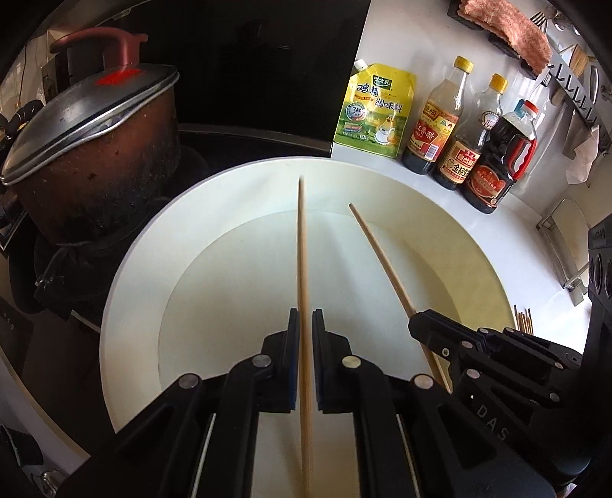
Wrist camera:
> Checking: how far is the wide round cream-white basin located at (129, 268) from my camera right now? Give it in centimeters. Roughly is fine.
11
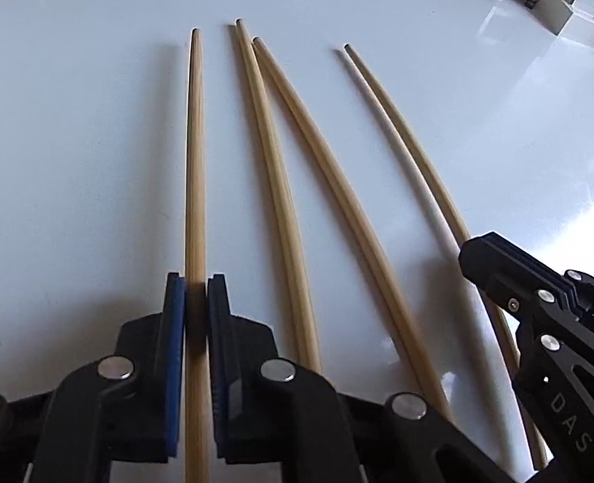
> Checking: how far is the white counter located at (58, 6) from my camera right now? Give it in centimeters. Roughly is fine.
18
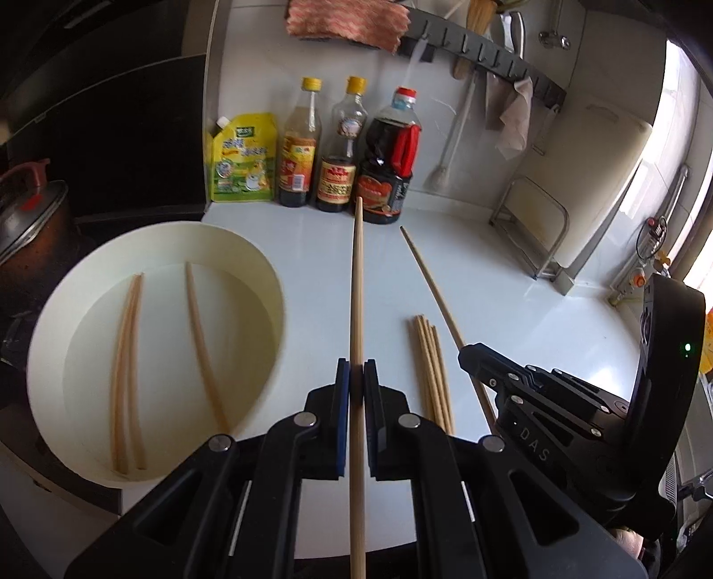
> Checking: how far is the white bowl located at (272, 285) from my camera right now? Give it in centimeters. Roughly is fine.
25
